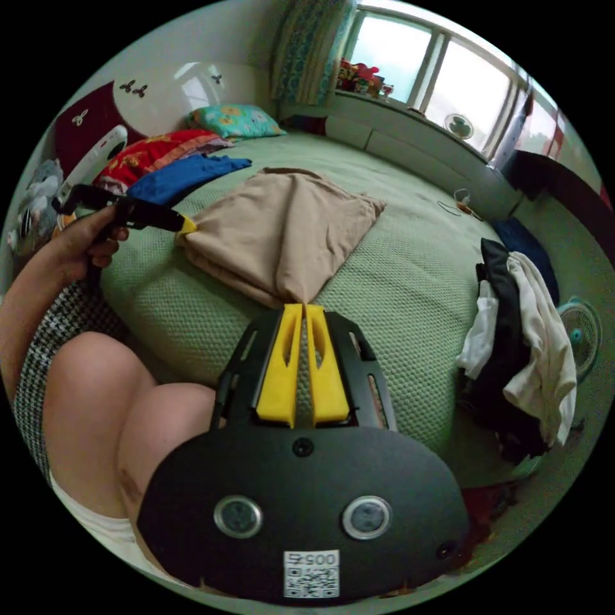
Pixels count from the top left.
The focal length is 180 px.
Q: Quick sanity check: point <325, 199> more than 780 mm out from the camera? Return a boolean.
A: false
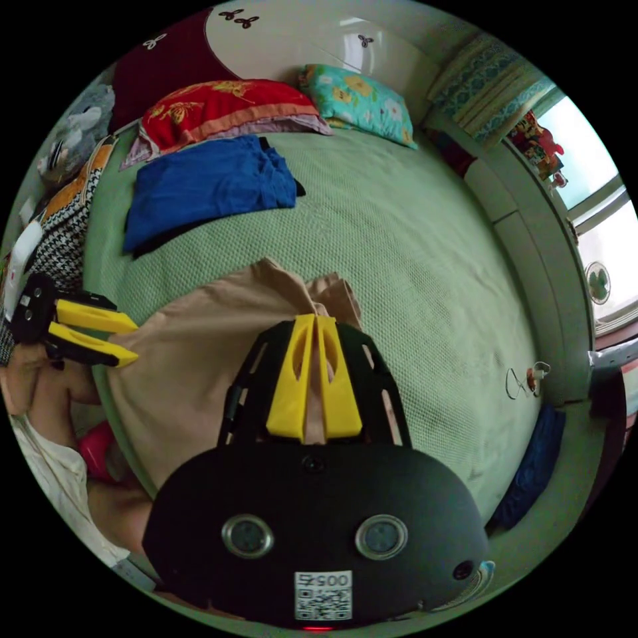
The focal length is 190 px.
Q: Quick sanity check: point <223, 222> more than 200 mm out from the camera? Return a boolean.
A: true
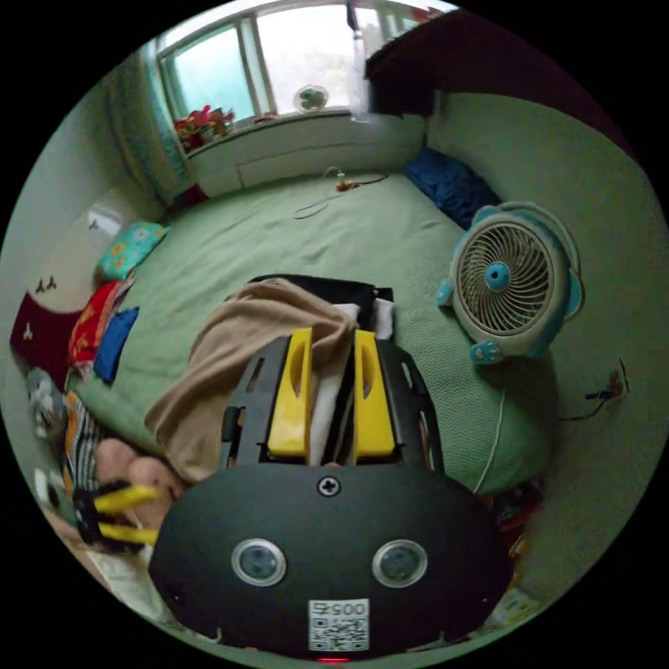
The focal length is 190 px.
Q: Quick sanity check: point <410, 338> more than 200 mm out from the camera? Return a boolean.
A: true
